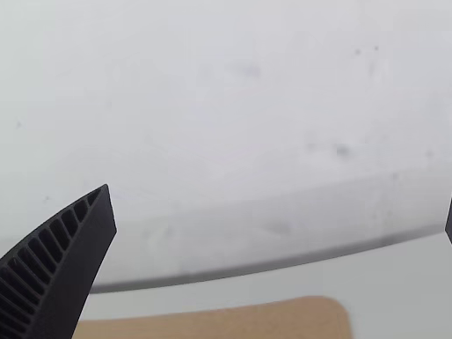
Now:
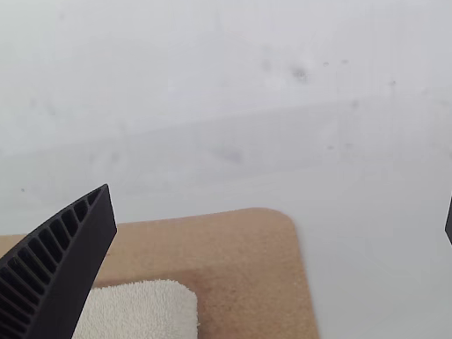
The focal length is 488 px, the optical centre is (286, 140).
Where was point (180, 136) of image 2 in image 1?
[231, 213]
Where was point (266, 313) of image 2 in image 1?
out of view
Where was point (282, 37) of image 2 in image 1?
[325, 119]
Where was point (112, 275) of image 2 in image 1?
out of view
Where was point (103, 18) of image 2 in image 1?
[150, 104]
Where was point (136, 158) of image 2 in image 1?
[189, 233]
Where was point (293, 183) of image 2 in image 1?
[343, 271]
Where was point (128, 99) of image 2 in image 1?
[179, 180]
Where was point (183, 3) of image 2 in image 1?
[228, 90]
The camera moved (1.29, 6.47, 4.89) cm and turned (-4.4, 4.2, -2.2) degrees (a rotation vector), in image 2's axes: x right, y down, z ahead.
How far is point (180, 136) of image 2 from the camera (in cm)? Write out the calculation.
Same point in image 1: (231, 213)
Lens distortion: small
With the camera's turn undone = (231, 213) rotated by (4.4, -4.2, 2.2) degrees = (193, 173)
Disparity in y = 173 - 136 = 37 px
Pixels from centre = 173 - 140 = 33 px
Depth = (focal length * move down - pixels from centre * move ahead) / disparity = (488 * 6.47 - 33 * 4.89) / 37 = (3157.36 - 161.37) / 37 = 2995.99 / 37 = 81.0 cm
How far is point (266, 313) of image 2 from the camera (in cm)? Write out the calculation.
Same point in image 1: out of view, so can't triangulate
Estimated depth ~ 34.6 cm
